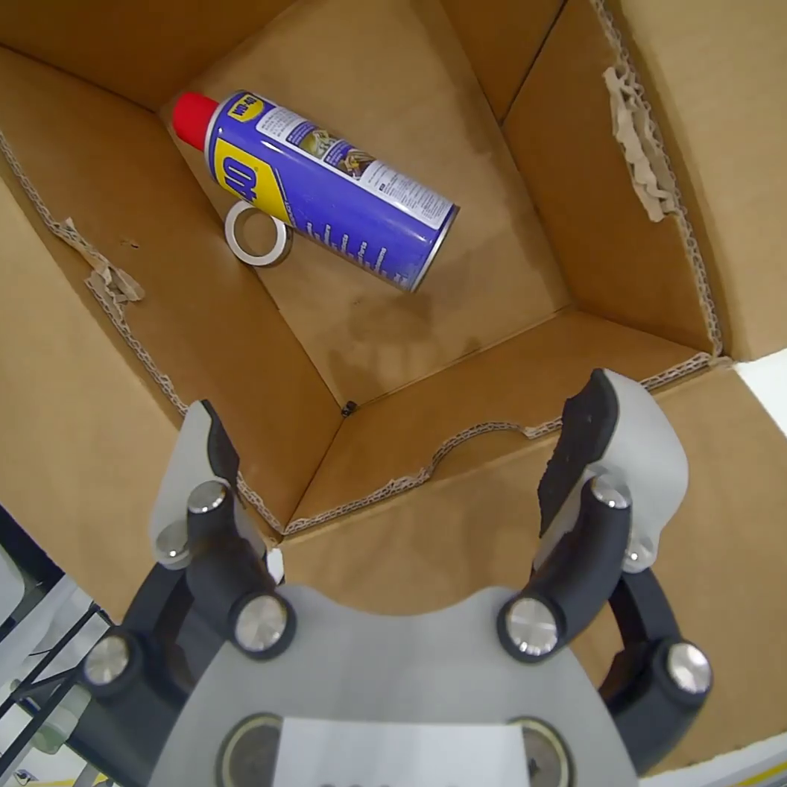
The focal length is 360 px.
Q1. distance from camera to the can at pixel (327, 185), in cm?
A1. 21.2

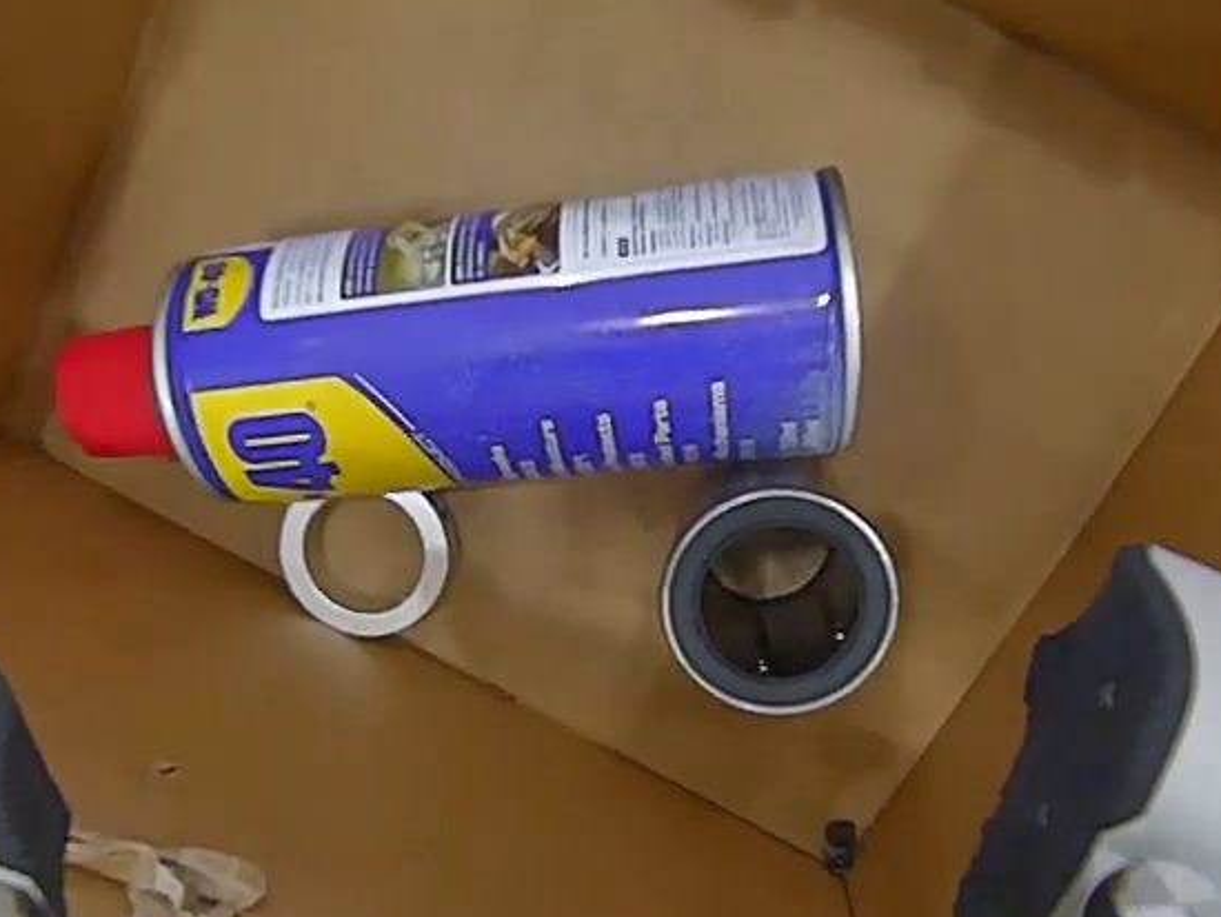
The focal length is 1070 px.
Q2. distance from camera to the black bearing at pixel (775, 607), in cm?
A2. 26.0

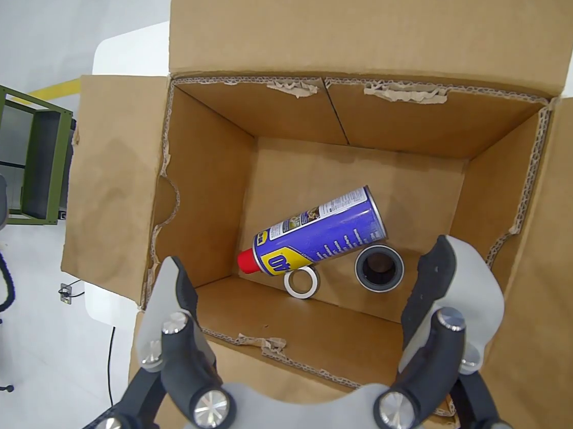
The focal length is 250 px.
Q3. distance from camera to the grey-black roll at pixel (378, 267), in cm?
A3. 28.3

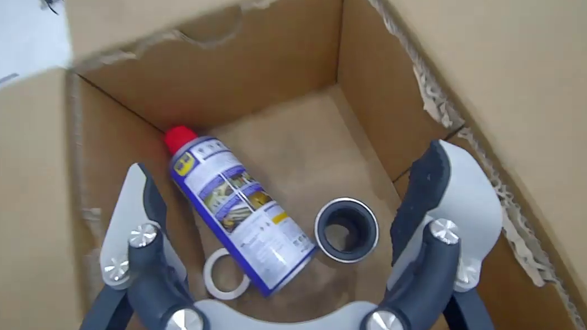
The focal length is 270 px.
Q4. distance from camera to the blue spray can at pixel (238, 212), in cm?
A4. 23.1

